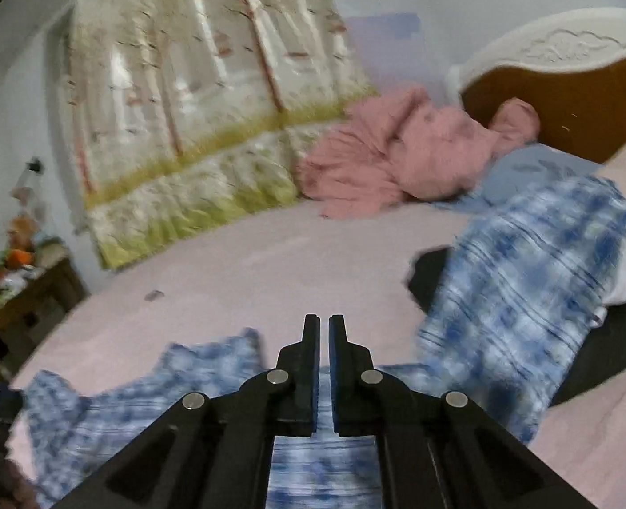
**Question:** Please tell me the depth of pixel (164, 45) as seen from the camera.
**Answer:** Roughly 0.864 m.

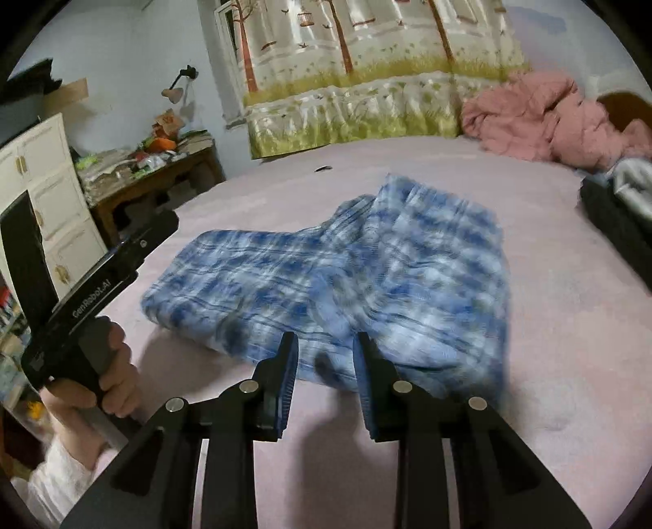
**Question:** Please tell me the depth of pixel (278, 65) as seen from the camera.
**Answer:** Roughly 0.929 m.

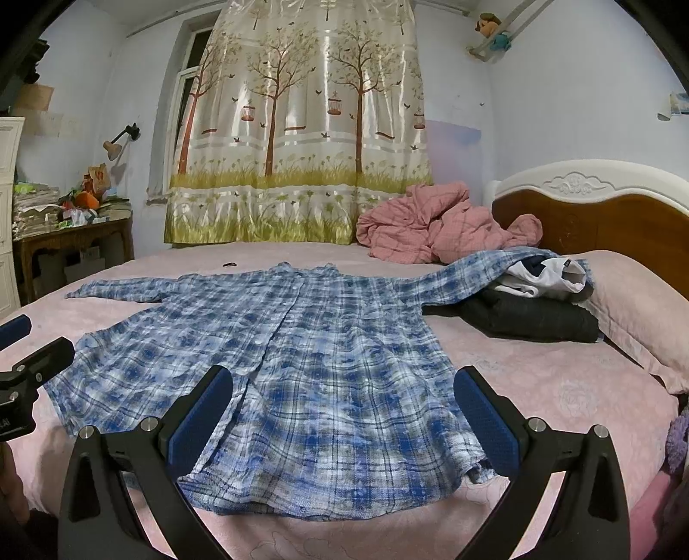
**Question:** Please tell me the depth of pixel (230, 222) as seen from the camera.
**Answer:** Roughly 1.361 m.

